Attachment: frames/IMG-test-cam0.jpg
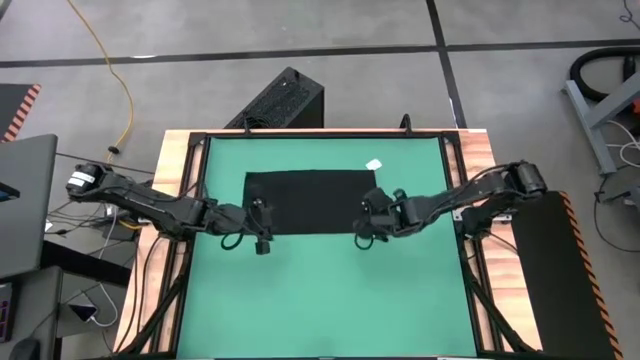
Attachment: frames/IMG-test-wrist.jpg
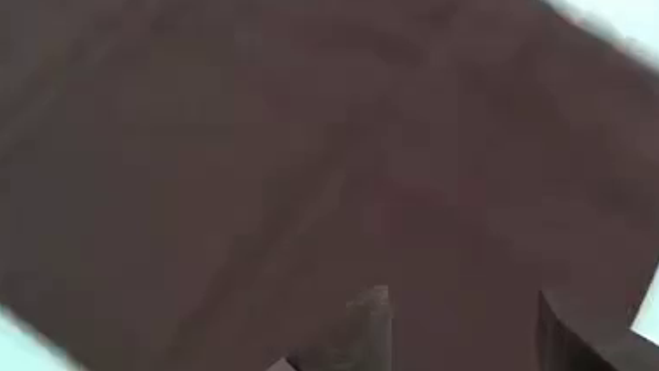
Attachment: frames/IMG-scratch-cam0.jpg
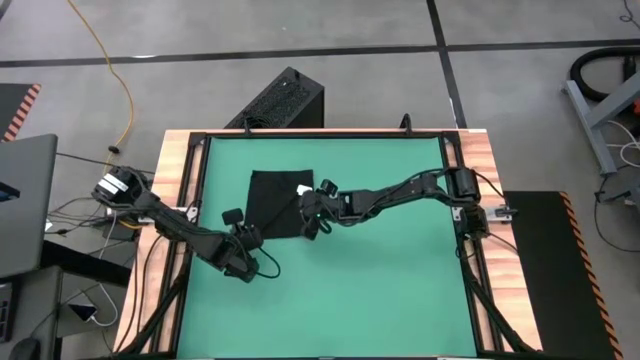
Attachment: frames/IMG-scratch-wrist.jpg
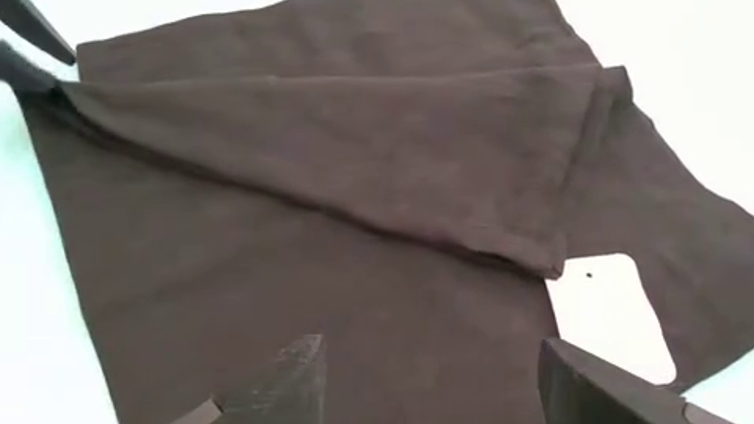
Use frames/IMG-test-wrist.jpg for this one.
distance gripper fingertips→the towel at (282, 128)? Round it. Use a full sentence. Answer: The distance separating the towel at (282, 128) from the fingertips is 14 centimeters.
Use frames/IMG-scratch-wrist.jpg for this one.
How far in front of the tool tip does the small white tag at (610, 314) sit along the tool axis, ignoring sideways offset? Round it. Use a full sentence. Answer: Along the tool axis, the small white tag at (610, 314) sits beyond the tool tip by 8 centimeters.
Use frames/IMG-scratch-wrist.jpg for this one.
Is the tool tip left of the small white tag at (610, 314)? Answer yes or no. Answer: yes
